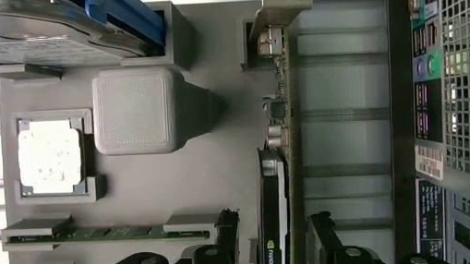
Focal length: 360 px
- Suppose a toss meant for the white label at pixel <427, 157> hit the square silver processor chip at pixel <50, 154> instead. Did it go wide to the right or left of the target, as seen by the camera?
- Left
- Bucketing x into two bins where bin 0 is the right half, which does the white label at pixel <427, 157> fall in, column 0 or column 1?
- Column 0
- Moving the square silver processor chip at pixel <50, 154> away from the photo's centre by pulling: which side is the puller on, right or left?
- Left
